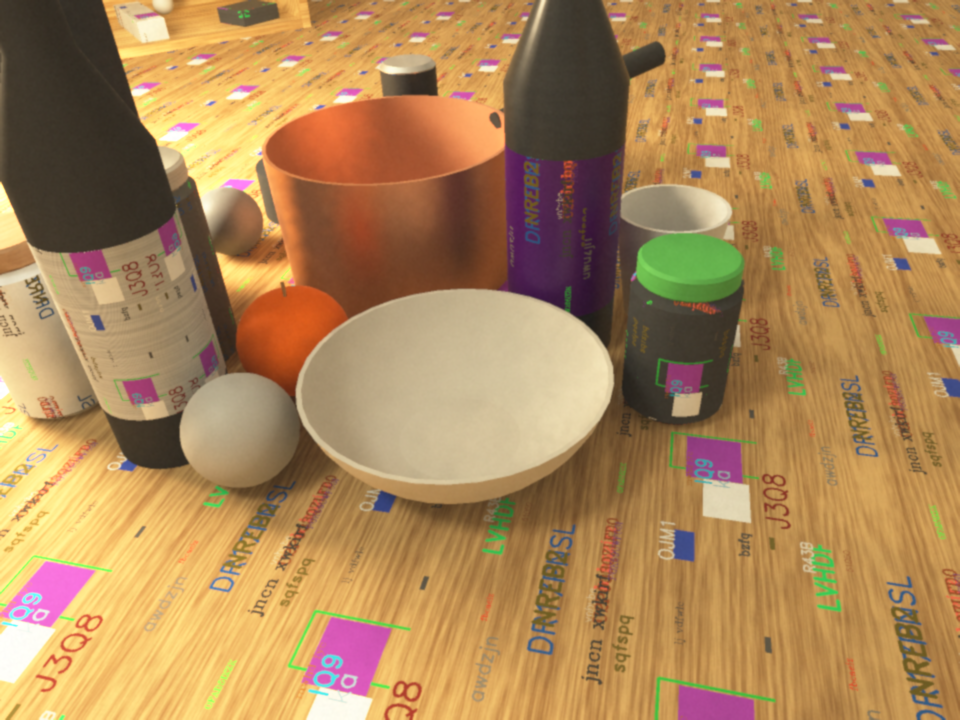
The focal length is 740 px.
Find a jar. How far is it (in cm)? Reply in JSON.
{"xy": [681, 327], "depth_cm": 42.2}
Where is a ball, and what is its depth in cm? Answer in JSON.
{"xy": [232, 220], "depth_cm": 64.5}
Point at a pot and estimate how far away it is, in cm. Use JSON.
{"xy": [403, 219], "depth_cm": 52.8}
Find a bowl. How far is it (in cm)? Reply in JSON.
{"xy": [455, 393], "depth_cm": 49.9}
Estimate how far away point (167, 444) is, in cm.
44.9
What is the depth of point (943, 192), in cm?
72.5
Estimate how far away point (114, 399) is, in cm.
42.9
